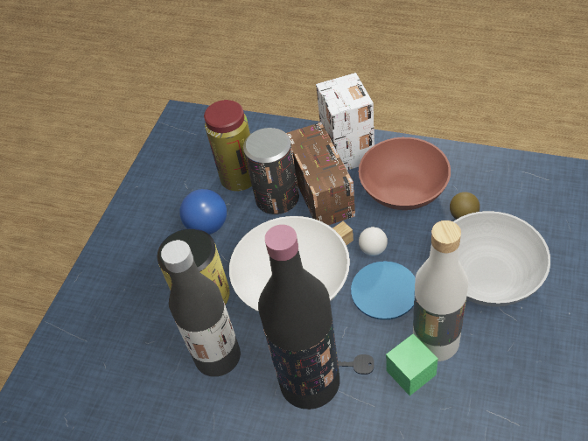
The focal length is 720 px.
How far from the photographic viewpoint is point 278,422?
0.879m

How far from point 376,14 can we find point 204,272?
216.3 cm

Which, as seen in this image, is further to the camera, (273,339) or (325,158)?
(325,158)

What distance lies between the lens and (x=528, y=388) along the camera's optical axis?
0.869 m

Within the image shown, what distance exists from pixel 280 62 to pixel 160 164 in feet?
5.358

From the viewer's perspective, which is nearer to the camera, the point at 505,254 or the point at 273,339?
the point at 273,339

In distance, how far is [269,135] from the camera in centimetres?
101.0

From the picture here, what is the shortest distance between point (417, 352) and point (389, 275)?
0.147m

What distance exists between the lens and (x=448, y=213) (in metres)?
1.046

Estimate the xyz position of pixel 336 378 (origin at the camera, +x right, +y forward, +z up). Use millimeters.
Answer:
(51, 871, -190)

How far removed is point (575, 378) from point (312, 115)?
1768 mm

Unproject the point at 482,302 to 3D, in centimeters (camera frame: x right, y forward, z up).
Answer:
(23.6, 89.8, -10.3)

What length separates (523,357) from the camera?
35.21 inches

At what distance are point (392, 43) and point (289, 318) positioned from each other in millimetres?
2164

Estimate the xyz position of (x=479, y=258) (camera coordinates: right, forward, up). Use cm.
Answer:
(25.5, 98.7, -5.2)

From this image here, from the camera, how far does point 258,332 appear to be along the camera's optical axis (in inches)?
37.77

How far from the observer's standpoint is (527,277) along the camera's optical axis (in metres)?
0.950

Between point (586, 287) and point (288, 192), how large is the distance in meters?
0.429

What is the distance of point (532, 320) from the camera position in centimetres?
92.4

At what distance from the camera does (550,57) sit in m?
2.582
